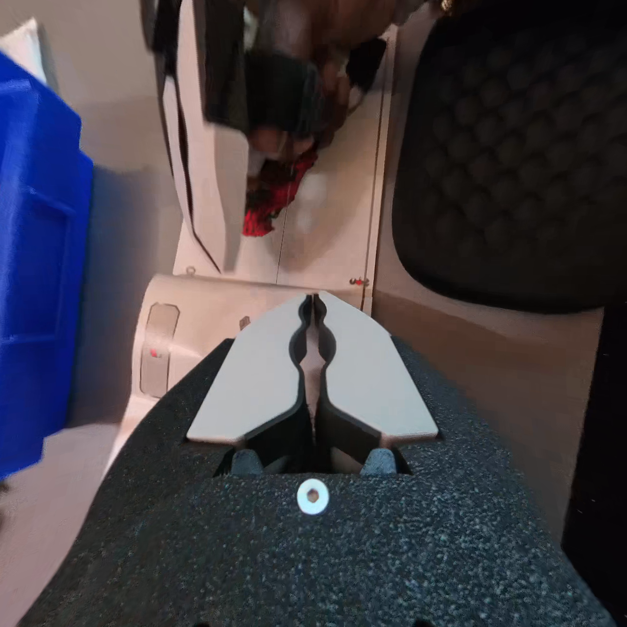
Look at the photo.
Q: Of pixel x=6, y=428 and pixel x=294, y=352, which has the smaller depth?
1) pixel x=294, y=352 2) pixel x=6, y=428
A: 1)
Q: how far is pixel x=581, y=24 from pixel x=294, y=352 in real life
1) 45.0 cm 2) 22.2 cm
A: 2)
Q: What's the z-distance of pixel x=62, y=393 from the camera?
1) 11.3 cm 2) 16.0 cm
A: 2)
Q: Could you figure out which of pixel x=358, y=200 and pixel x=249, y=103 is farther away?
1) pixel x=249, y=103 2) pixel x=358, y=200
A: 2)
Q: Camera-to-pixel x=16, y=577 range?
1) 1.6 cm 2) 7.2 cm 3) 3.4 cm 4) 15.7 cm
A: 4)
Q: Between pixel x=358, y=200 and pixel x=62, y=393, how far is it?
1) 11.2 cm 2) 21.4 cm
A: 2)
